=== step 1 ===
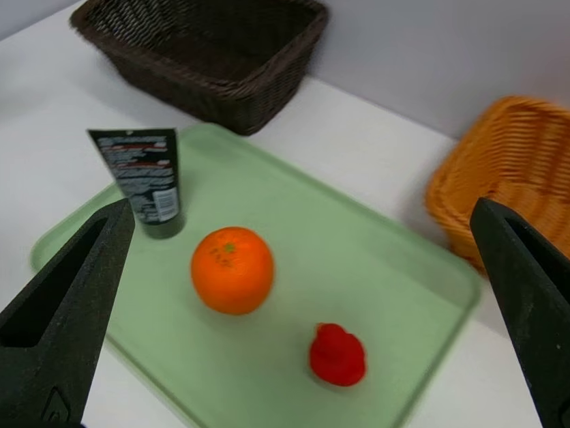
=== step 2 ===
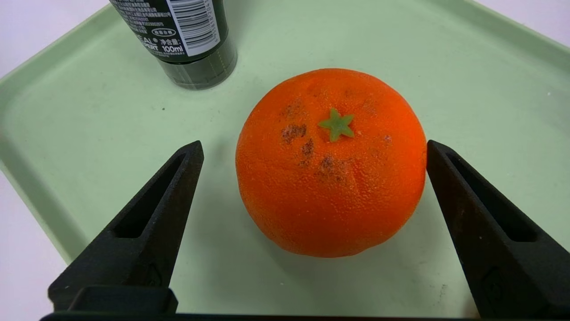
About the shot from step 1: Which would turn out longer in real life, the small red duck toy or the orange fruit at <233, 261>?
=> orange fruit
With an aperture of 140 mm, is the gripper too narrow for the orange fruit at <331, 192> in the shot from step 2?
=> Nope.
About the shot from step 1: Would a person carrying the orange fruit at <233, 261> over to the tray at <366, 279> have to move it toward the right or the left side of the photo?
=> right
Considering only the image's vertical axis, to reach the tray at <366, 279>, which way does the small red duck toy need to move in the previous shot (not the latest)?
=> up
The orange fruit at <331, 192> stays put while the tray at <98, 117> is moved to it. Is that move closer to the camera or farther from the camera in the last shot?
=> closer
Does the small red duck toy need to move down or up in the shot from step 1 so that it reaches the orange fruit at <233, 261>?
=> up
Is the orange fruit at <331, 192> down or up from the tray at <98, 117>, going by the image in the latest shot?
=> down
